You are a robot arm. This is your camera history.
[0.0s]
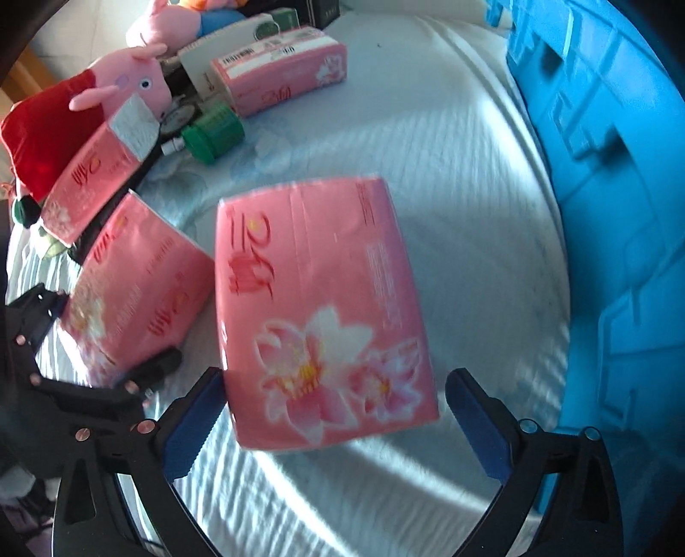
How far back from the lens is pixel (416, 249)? The distance between the lens and pixel (416, 249) is 17.8 centimeters.
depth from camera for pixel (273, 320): The picture puts pixel (273, 320) at a depth of 10.4 centimeters.
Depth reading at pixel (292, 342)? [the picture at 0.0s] The picture puts pixel (292, 342) at a depth of 10.1 centimeters.
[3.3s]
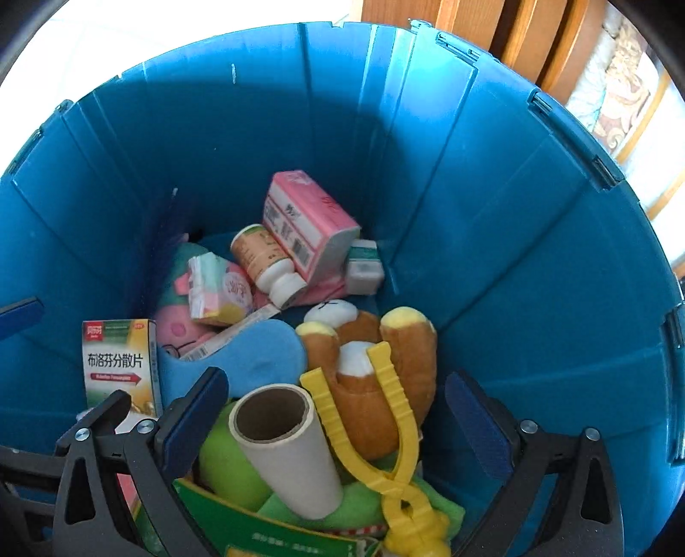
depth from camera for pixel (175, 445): Pixel (175, 445) has a depth from the camera of 5.7 centimeters.
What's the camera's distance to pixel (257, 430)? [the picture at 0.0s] The camera's distance to pixel (257, 430) comes out to 9.1 centimeters.
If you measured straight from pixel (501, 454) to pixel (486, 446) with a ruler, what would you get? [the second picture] The estimated distance from pixel (486, 446) to pixel (501, 454) is 1.1 centimeters.
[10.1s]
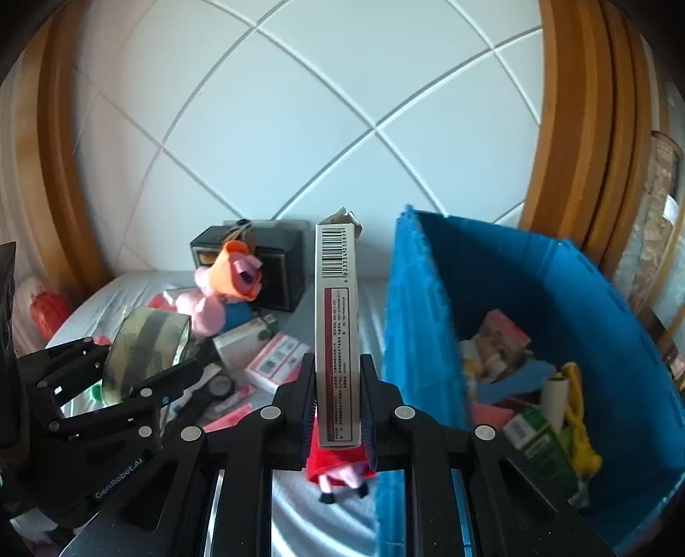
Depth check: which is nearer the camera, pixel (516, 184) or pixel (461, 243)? Weighing pixel (516, 184) against pixel (461, 243) for camera distance, the nearer is pixel (461, 243).
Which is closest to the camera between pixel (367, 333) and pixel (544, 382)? Of pixel (367, 333) and pixel (544, 382), the one in front from the camera's view is pixel (544, 382).
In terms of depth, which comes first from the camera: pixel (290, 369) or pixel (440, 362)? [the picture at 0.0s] Measured from the camera, the closer of pixel (290, 369) and pixel (440, 362) is pixel (290, 369).
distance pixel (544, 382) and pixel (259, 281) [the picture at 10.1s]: From pixel (544, 382) to pixel (259, 281) it is 61.0 centimeters.
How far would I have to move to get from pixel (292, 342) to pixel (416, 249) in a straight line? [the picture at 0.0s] The distance from pixel (292, 342) to pixel (416, 249) is 11.7 centimeters.
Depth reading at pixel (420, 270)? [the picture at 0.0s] The z-distance from the camera to pixel (420, 270) is 17.6 centimeters.
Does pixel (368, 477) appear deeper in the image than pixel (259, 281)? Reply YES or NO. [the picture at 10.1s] NO.
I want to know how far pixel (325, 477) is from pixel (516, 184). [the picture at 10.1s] From pixel (325, 477) to pixel (516, 184) it is 86.3 centimeters.
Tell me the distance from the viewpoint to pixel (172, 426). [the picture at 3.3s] From where the picture was taken, pixel (172, 426) is about 6.1 centimeters away.
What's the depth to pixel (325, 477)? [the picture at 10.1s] The distance between the lens and pixel (325, 477) is 32.6 centimeters.
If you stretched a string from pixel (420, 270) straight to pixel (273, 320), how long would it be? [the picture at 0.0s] Going straight from pixel (420, 270) to pixel (273, 320) covers 11.3 centimeters.
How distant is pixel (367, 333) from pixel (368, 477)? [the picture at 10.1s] Straight-line distance, pixel (368, 477) to pixel (367, 333): 35.1 centimeters.
